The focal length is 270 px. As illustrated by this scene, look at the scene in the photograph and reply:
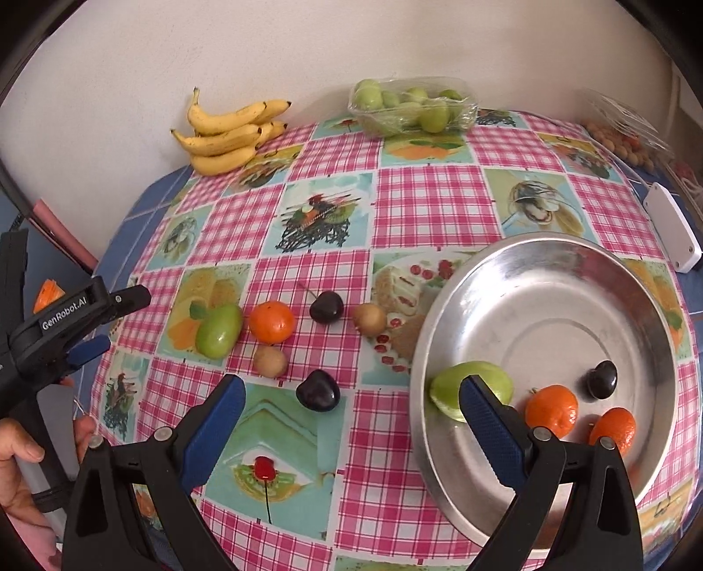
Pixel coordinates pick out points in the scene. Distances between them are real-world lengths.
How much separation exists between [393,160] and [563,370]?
290 millimetres

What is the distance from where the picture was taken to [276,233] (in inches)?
11.39

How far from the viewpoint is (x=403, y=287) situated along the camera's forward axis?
21.7 centimetres

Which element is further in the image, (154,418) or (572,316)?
(154,418)

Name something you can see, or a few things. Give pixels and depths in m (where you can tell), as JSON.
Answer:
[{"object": "white power strip", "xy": [672, 229]}, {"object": "dark cherry", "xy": [602, 378]}, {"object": "green fruit", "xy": [483, 382]}, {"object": "steel bowl", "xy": [545, 272], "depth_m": 0.179}]

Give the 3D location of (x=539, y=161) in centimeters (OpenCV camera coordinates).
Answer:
(24.0, -17.8, 24.6)

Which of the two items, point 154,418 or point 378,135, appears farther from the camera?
point 378,135

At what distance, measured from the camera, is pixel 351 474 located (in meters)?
0.16

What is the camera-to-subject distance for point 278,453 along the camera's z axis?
6.93 inches

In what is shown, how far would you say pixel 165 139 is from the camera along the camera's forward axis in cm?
45.7

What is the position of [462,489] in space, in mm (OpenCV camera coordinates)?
(68, 113, 123)

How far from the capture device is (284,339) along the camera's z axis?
0.21 metres

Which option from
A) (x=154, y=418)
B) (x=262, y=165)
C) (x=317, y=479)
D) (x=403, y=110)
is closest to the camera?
(x=317, y=479)

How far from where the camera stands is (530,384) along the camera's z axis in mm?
154

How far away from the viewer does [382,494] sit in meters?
0.15

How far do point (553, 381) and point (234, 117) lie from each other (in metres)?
0.55

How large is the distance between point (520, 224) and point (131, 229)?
2.382ft

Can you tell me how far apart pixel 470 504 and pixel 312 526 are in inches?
4.32
